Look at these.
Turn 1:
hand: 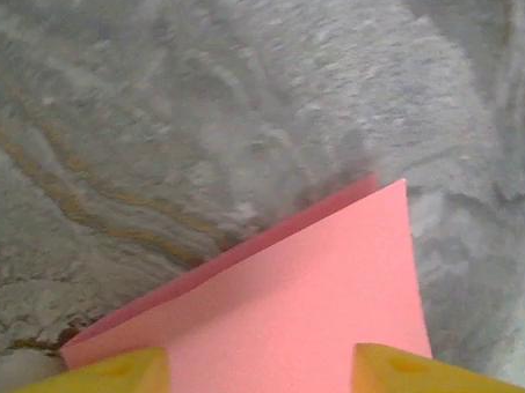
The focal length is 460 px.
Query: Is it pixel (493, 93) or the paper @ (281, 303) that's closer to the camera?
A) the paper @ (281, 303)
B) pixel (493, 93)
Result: A
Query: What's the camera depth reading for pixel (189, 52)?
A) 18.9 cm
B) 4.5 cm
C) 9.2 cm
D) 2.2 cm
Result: C
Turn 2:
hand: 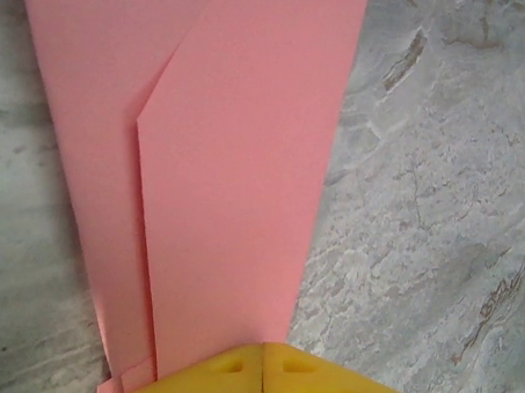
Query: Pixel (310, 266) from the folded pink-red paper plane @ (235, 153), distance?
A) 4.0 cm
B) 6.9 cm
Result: A
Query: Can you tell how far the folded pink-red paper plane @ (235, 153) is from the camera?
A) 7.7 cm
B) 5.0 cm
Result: A
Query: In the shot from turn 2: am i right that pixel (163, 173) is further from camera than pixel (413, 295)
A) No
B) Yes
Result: A
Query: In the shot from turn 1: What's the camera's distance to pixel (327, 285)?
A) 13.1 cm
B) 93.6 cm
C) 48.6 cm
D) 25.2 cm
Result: A
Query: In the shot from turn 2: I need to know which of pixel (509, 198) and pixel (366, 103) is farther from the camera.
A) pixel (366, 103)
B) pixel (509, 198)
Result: B
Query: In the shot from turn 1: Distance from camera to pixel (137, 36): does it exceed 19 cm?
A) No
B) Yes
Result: A
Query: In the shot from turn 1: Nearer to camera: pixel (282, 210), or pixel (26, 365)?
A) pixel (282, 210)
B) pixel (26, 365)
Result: B
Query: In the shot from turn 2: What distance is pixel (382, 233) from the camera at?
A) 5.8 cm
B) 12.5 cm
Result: B
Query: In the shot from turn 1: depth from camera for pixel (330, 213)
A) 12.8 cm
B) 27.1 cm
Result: A
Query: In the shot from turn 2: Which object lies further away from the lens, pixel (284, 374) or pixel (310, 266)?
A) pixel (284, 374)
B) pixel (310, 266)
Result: B
